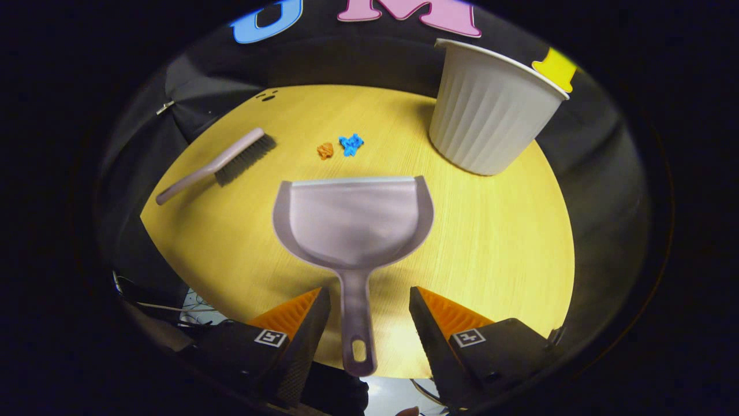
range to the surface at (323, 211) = 24 centimeters
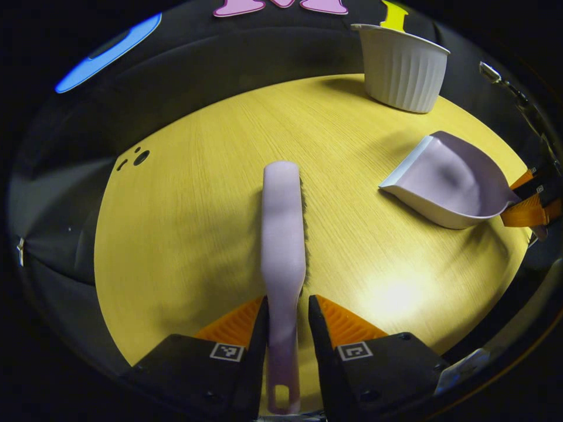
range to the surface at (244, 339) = 8 centimeters
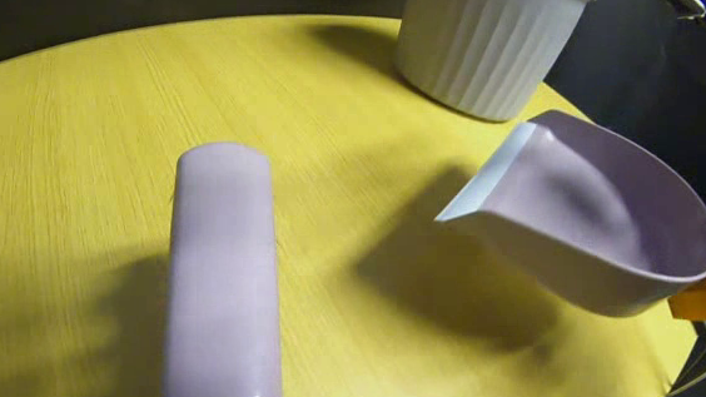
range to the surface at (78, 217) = 23 centimeters
